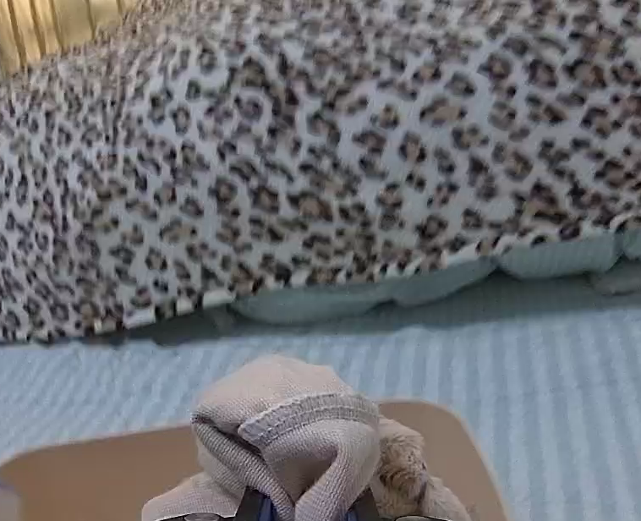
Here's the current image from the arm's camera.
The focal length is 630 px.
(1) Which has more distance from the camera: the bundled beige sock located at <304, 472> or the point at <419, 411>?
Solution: I'd go with the point at <419, 411>.
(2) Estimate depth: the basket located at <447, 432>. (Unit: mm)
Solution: 328 millimeters, roughly.
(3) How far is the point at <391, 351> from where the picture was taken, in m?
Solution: It's roughly 0.613 meters from the lens.
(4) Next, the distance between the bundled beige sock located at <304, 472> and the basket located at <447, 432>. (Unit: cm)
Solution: 23.2 centimeters
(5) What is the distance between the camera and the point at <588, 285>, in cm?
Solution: Looks like 67.2 centimeters.
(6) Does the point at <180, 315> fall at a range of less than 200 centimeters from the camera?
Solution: yes
